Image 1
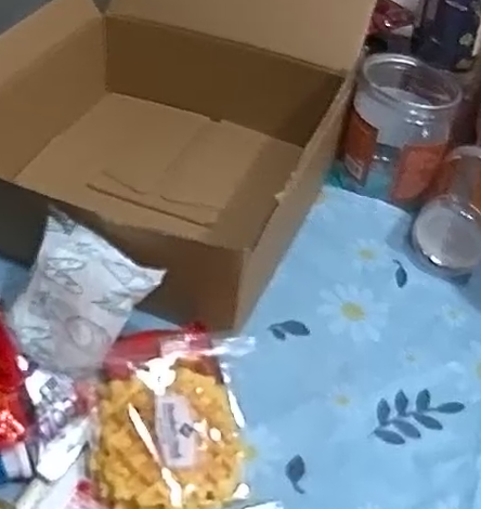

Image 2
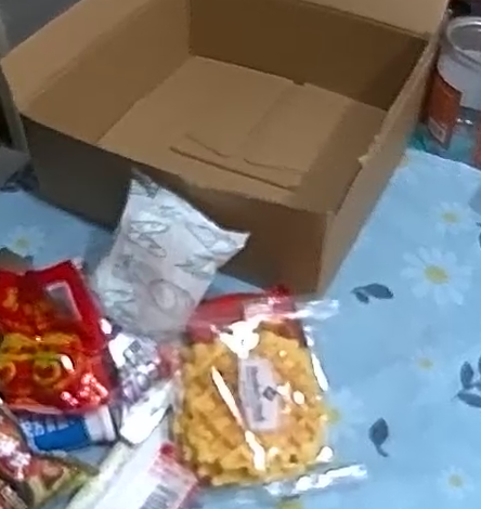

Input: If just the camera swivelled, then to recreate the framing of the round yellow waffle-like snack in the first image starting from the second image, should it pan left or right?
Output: Right.
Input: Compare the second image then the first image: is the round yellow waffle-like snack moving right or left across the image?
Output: Left.
